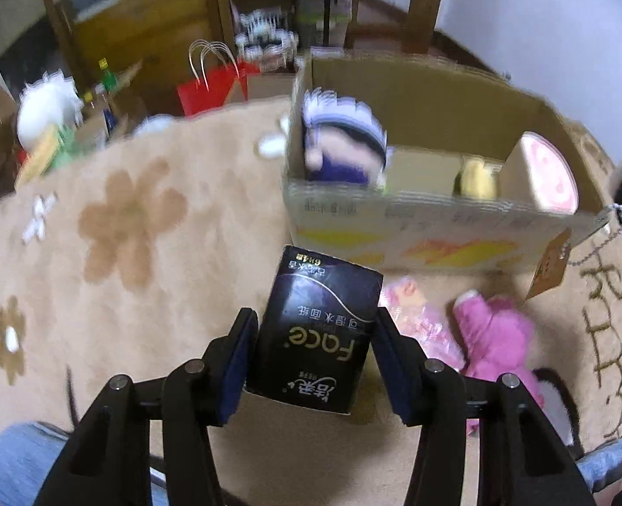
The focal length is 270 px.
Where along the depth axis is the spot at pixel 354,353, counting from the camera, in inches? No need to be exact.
4 inches
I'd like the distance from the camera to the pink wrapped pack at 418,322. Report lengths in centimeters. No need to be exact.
18 centimeters
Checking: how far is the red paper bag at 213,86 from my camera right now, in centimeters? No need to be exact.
59 centimeters
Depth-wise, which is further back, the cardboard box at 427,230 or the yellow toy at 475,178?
The yellow toy
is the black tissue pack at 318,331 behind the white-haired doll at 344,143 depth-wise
No
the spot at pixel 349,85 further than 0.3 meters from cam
No
